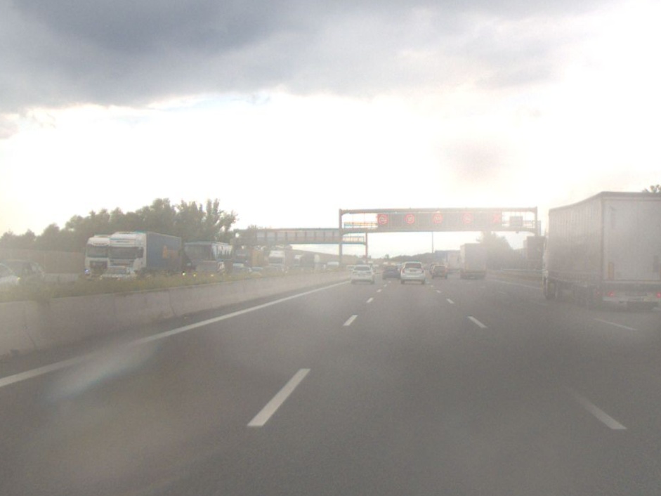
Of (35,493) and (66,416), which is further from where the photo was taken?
(66,416)

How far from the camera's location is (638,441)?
9.98 meters

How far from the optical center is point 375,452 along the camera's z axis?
30.9 ft

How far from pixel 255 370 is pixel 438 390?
3.55 metres

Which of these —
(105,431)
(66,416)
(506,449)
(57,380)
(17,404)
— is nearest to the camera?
(506,449)

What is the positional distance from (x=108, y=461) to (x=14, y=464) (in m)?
0.71

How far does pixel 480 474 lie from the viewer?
331 inches

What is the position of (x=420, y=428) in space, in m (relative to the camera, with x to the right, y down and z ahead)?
(0.84, 1.62, 10.63)

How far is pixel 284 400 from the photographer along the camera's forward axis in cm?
1306

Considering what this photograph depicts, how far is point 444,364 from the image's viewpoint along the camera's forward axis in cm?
1773

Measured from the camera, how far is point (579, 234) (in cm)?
3782

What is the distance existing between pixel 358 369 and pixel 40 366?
186 inches

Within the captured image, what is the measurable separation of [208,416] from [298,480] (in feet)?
12.3

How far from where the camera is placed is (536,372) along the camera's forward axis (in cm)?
1640

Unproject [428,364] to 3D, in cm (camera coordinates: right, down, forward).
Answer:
(154, 175, 1773)

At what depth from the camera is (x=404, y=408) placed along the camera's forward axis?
482 inches

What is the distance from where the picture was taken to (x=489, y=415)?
38.0 feet

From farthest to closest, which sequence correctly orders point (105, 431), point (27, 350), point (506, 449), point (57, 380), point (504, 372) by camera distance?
point (27, 350) > point (504, 372) > point (57, 380) > point (105, 431) > point (506, 449)

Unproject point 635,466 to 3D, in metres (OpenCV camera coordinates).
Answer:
(2.37, 1.62, 8.67)

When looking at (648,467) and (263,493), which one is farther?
(648,467)

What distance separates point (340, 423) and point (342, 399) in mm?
1946

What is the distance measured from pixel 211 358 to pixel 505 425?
8.66m

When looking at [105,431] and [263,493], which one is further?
[105,431]
